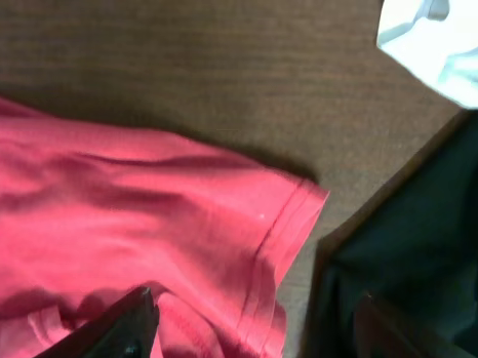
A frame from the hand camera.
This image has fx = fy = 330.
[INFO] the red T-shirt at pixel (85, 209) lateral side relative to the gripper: Left.
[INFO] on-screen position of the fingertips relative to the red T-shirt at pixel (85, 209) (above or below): Below.
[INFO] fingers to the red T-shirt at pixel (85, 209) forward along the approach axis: 8 centimetres.
